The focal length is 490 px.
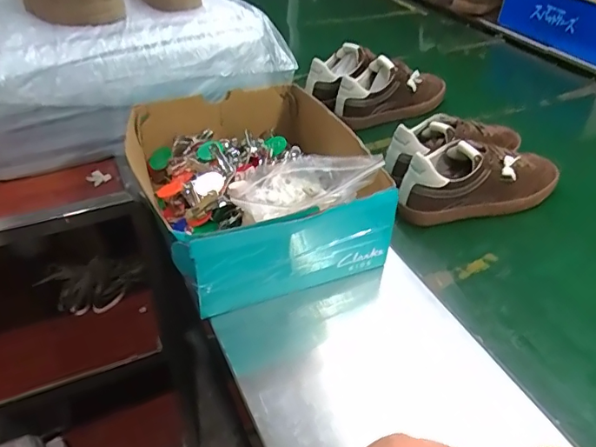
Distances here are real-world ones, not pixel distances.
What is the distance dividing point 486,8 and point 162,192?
113.0 cm

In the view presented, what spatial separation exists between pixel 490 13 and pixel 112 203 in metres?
1.16

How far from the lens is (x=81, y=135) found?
2.276ft

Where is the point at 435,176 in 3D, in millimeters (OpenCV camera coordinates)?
(179, -61, 643)

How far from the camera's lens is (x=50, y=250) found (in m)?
0.94

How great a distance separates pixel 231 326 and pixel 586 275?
46.9cm

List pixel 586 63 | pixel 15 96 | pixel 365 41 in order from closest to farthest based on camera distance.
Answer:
pixel 15 96 → pixel 586 63 → pixel 365 41

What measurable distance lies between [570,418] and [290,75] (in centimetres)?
56.7

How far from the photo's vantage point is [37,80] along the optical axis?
61.2 cm

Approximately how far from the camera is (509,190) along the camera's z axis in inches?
26.95

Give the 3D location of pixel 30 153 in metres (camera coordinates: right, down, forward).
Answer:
(-0.372, -0.097, 0.688)

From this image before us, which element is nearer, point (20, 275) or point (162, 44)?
point (162, 44)

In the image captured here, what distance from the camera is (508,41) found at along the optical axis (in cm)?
126.7

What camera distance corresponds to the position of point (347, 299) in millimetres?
591

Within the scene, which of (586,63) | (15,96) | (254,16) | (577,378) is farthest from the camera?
(586,63)

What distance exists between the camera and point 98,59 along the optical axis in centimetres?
63.4

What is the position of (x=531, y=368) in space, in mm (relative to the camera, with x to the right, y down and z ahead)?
(240, 149, 508)

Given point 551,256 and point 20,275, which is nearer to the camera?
point 551,256

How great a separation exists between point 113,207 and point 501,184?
523mm

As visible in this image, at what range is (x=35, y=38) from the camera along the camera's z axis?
62.7 centimetres

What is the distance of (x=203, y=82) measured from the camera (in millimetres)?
691

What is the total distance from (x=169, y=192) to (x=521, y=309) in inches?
17.29

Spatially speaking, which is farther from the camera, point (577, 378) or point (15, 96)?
point (15, 96)
